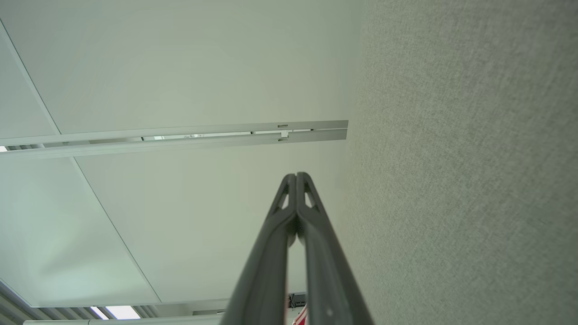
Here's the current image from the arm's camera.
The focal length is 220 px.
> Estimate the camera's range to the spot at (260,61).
667mm
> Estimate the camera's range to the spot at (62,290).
1197mm
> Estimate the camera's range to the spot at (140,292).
1264mm
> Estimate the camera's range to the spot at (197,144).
800mm
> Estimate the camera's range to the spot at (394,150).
239mm
